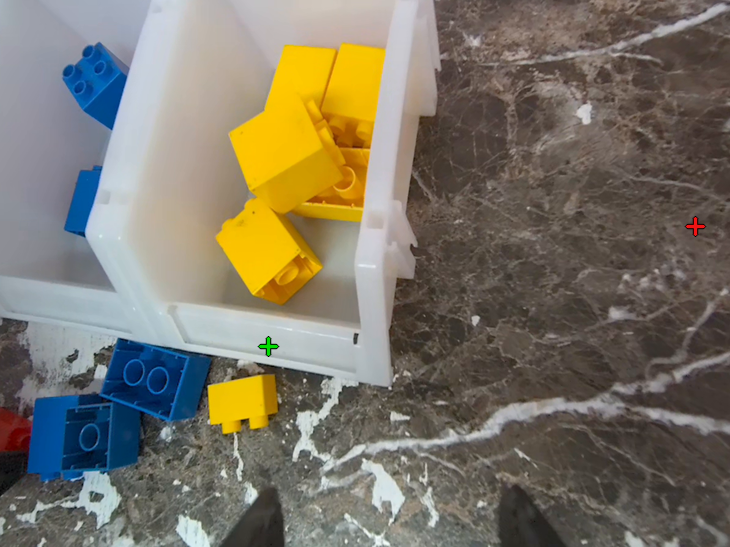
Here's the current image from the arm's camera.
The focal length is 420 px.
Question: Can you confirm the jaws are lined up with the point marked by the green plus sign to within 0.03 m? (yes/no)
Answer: no

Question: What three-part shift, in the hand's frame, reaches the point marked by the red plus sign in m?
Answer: 0.149 right, then 0.018 up, then 0.123 forward

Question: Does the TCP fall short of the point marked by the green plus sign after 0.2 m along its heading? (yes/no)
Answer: no

